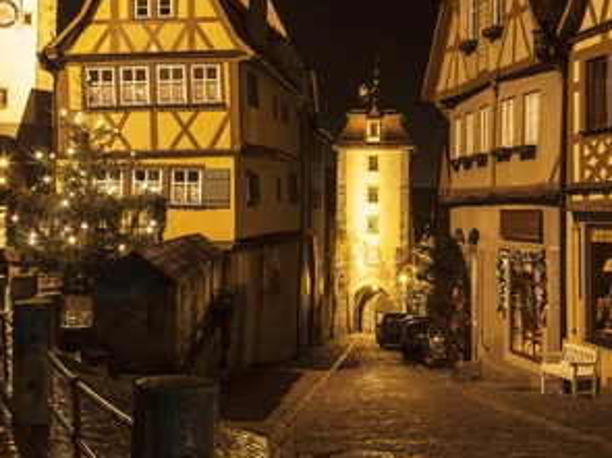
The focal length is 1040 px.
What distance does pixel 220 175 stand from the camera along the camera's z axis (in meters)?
28.7

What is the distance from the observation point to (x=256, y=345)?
31204mm

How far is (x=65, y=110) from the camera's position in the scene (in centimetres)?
2909

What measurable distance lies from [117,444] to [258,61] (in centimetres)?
2060

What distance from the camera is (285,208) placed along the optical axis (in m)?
35.3

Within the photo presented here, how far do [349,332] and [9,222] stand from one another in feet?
141

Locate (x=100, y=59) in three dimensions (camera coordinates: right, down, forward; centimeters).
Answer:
(-578, -479, 2918)

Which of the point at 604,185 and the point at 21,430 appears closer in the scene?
the point at 21,430

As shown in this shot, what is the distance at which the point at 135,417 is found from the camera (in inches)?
192

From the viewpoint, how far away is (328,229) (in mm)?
57702

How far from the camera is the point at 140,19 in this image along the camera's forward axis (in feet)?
95.2

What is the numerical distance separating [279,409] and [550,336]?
18.7ft

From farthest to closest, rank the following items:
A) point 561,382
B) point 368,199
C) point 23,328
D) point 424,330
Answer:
point 368,199 > point 424,330 > point 561,382 > point 23,328

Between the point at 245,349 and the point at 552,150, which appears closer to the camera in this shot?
the point at 552,150

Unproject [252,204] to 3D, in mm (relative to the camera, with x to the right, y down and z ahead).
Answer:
(-1563, -730, 30293)

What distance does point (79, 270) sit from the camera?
73.9 feet

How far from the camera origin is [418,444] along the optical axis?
12445 mm

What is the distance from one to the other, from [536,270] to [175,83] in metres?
12.7

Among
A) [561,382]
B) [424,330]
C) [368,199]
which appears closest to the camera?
[561,382]

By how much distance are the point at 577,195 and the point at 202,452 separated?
15.2m

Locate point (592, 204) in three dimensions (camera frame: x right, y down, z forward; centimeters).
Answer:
(495, -43, 1798)

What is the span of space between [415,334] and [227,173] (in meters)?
9.44

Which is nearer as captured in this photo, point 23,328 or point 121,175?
point 23,328
